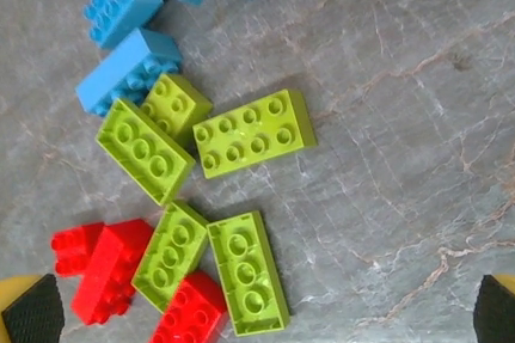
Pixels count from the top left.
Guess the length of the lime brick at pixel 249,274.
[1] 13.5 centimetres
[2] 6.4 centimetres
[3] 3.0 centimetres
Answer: [2]
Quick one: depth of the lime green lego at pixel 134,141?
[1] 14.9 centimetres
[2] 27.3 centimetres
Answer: [2]
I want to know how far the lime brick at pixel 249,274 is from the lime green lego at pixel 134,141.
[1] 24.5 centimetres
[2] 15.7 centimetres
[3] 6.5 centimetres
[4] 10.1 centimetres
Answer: [4]
